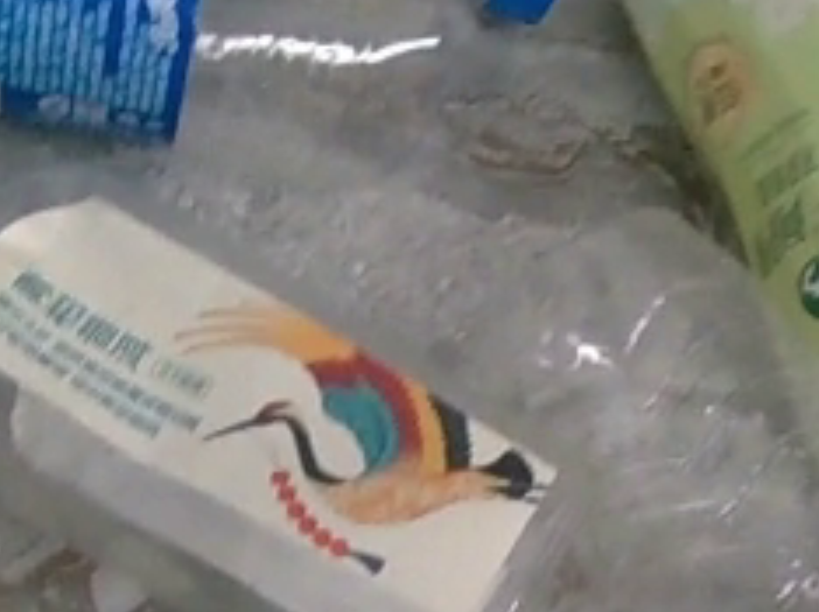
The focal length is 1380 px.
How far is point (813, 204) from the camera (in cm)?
33.7
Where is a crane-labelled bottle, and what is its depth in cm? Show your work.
Pixel: (190, 417)
Edge pixels: (1, 501), (178, 208)
Apparent size = √((178 - 1)² + (501 - 208)²) = 342 px
True size ≈ 6.9 cm
Distance = focal length · true size / apparent size = 1380 · 6.9 / 342 = 27.8 cm
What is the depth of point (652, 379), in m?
0.304
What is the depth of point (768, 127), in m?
0.348
